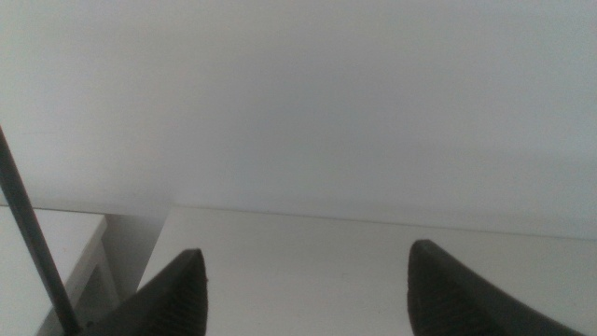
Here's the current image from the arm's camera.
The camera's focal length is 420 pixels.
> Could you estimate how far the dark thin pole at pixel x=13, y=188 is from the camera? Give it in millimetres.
about 411 mm
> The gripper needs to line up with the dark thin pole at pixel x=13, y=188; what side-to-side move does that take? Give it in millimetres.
280 mm left
